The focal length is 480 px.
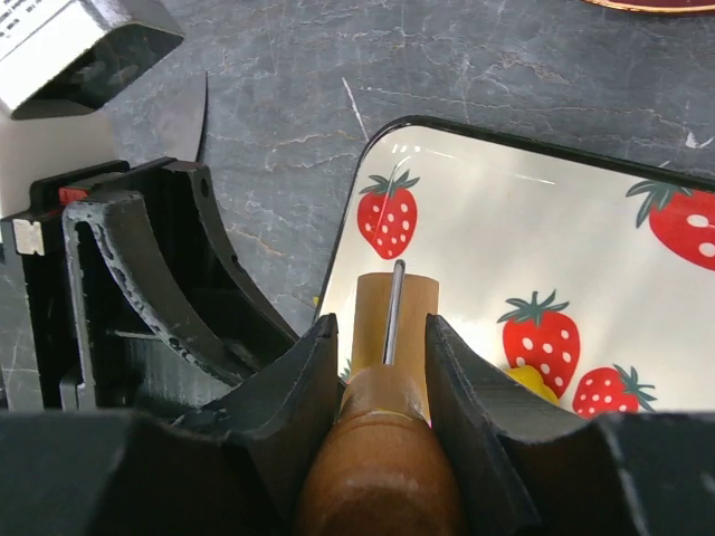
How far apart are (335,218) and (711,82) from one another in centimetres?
25.1

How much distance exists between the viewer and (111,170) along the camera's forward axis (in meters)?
0.164

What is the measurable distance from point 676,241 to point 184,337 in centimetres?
24.1

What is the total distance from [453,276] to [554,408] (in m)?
0.242

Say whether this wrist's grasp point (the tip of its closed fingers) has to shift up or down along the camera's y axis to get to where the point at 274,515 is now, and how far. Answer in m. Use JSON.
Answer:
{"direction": "down", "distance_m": 0.020}

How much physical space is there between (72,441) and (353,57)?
378 mm

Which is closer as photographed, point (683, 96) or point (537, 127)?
point (683, 96)

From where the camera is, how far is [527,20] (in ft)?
0.960

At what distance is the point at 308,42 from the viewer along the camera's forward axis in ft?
1.308

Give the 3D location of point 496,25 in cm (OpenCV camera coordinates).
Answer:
(9.0, -15.7, 30.5)

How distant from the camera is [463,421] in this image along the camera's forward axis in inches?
3.16

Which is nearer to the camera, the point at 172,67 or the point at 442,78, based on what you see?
the point at 442,78

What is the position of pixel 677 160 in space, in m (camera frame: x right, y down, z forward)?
(0.170, -0.057, 0.244)

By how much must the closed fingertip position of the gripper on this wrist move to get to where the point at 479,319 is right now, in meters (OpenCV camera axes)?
(0.071, 0.016, 0.157)

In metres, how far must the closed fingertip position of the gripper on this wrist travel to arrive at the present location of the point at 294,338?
0.055

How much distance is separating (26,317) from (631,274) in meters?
0.267

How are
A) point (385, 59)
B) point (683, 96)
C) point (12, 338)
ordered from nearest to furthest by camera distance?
point (12, 338) < point (683, 96) < point (385, 59)

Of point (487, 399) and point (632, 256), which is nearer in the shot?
point (487, 399)

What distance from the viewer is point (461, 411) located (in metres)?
0.081

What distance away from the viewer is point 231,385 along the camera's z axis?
14.9 centimetres

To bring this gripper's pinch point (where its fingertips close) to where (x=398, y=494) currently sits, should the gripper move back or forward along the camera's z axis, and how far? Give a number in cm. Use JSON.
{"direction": "back", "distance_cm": 7.5}

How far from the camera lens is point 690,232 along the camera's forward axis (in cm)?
23.8

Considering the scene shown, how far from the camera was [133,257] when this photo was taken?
130 millimetres

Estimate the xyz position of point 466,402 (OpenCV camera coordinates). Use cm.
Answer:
(1.9, 2.3, 8.1)

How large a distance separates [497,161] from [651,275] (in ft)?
0.367

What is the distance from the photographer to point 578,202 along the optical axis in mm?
271

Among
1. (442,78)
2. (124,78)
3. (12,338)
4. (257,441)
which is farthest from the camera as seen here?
(442,78)
